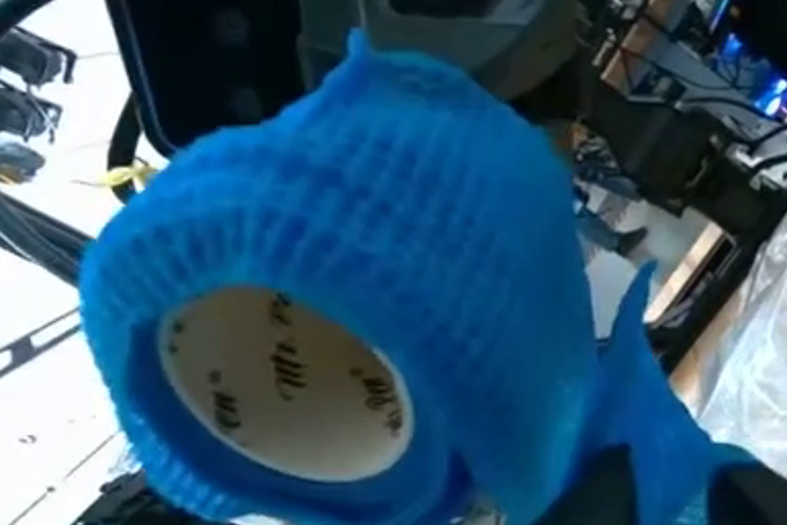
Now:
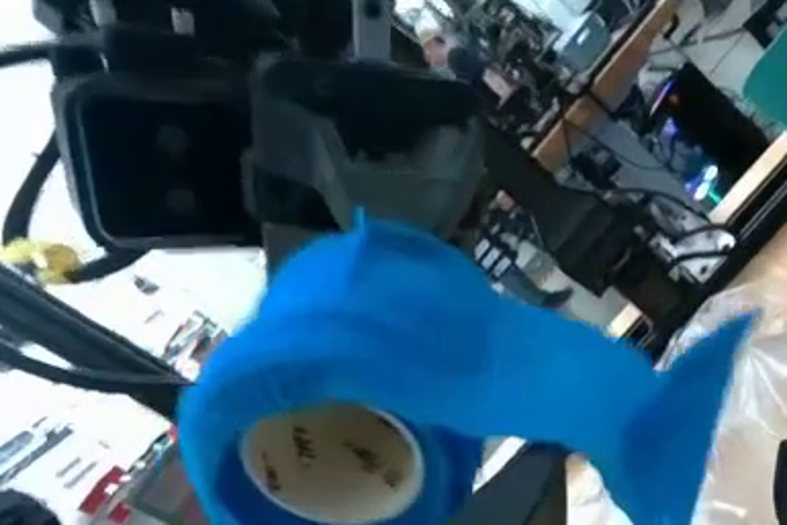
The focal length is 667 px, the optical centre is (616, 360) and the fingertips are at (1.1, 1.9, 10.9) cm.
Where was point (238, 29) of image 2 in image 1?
out of view
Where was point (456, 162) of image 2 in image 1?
[527, 10]
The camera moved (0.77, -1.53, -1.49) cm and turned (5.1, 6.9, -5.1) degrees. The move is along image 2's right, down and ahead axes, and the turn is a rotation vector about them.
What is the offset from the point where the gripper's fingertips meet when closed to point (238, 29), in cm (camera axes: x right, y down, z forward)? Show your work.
In image 1: out of view, so can't triangulate
Depth ≈ 24.1 cm
Right of the camera ≈ -13.8 cm
Down from the camera ≈ -12.1 cm
Offset = (right, down, depth) - fingertips = (-13.8, -12.1, 24.1) - (1.1, 1.9, 10.9) = (-14.9, -14.0, 13.2) cm
Between the fingers? no
